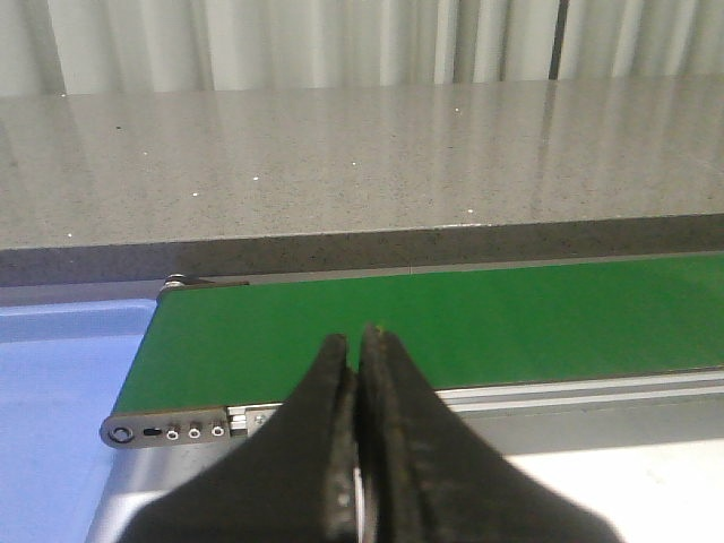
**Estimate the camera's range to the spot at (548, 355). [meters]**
Roughly 0.403 m.

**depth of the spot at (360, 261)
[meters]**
Roughly 0.549 m.

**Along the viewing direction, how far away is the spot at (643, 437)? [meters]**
Roughly 0.427 m.

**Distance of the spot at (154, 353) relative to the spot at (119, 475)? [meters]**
Roughly 0.086 m.

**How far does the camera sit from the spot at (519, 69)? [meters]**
Roughly 1.131 m.

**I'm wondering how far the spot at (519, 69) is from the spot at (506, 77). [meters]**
Roughly 0.031 m.

